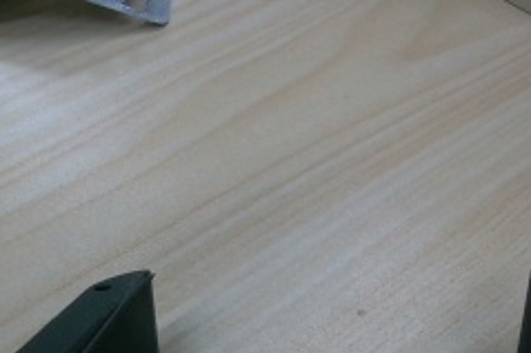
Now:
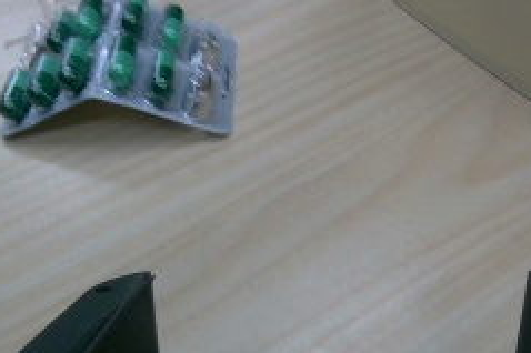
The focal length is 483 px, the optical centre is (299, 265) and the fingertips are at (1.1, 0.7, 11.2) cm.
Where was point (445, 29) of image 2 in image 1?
out of view
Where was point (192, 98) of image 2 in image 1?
out of view
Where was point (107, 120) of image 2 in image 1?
[41, 16]
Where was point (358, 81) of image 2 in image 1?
out of view
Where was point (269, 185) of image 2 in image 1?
[205, 68]
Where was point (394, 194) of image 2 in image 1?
[332, 71]
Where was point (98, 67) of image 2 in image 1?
out of view
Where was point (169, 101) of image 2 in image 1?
out of view
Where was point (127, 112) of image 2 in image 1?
[62, 3]
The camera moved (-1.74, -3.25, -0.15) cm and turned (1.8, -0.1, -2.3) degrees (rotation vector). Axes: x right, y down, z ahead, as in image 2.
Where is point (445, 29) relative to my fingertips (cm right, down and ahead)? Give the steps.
Same point in image 1: out of view, so can't triangulate
Depth ≈ 19.1 cm
Right of the camera = (x - centre x) × depth / focal length = (445 - 299) × 19.1 / 483 = 5.8 cm
Down from the camera = (y - centre y) × depth / focal length = (29 - 265) × 19.1 / 483 = -9.3 cm
From the fingertips = (right, down, depth) - fingertips = (5.8, -9.3, 19.1) - (1.1, 0.7, 11.2) = (4.7, -10.0, 7.9) cm
Would the fingertips close on that exact spot? no
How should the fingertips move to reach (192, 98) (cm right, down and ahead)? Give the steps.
Same point in image 1: out of view, so can't triangulate
Depth ≈ 16.3 cm
Right of the camera = (x - centre x) × depth / focal length = (192 - 299) × 16.3 / 483 = -3.6 cm
Down from the camera = (y - centre y) × depth / focal length = (98 - 265) × 16.3 / 483 = -5.6 cm
From the fingertips = (right, down, depth) - fingertips = (-3.6, -5.6, 16.3) - (1.1, 0.7, 11.2) = (-4.7, -6.3, 5.1) cm
Would the fingertips close on that exact spot? no
